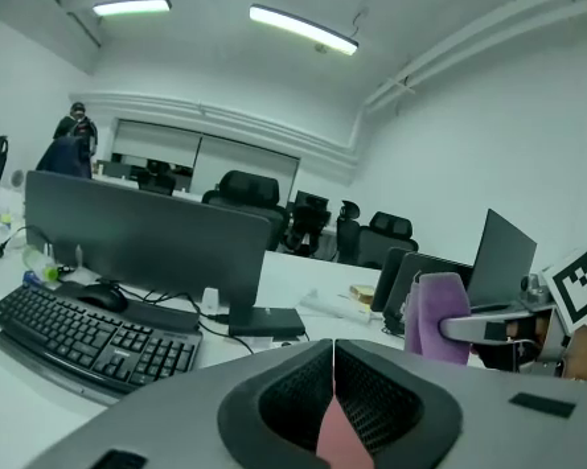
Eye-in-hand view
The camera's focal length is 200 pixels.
Operator: I'd like to know which is nearer the camera: the point at [237, 223] or the point at [161, 332].
Robot: point at [161, 332]
Operator: camera to the point at [508, 201] distance pls
I need it in m. Round it.
Robot: 0.9
Operator: What's the straight distance from the point at [204, 81] over to the point at [161, 332], in m? Round it.
Robot: 3.7
Operator: How far away does the point at [179, 132] sit from the point where this was shot, in m? Round it.
Robot: 3.2
